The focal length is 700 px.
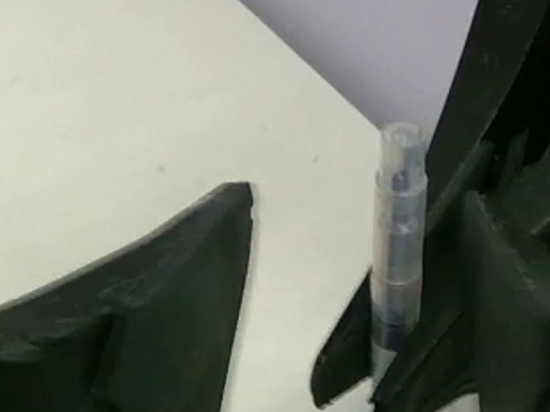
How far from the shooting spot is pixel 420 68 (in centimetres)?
82.9

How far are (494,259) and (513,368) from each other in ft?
0.074

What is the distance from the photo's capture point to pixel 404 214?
0.434 ft

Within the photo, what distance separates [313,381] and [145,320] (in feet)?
0.259

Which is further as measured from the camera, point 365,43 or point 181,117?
point 365,43

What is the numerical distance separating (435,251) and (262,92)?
66.7 centimetres

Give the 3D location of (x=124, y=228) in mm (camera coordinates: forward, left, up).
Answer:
(617, 124, -18)

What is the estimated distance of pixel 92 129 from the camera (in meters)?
0.675

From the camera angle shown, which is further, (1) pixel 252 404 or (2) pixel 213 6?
(2) pixel 213 6

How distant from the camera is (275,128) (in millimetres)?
779

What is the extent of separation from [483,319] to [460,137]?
0.070 metres

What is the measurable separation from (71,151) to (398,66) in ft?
1.335

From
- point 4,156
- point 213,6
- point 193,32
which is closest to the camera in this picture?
point 4,156

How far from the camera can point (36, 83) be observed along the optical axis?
684 mm

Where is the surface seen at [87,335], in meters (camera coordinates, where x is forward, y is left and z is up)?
(0.076, 0.019, -0.013)

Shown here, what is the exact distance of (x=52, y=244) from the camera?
58.1 centimetres

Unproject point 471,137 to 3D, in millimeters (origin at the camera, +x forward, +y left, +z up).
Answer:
(163, -47, 17)

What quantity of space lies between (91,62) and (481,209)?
66.5cm

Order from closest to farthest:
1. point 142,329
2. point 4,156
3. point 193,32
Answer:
1. point 142,329
2. point 4,156
3. point 193,32

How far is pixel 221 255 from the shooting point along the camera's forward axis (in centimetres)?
12.4

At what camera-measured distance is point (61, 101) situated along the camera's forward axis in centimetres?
68.2

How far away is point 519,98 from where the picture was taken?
16.7 centimetres

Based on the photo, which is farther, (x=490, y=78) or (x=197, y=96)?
(x=197, y=96)
